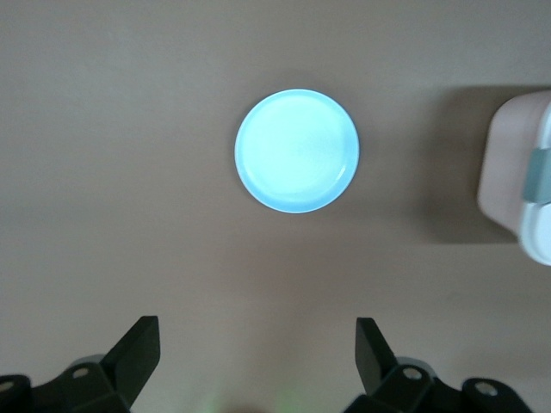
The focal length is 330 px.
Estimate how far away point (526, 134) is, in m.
0.415
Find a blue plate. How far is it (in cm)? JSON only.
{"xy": [297, 146], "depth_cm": 51.4}
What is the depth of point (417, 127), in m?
0.517
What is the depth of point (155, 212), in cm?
54.2
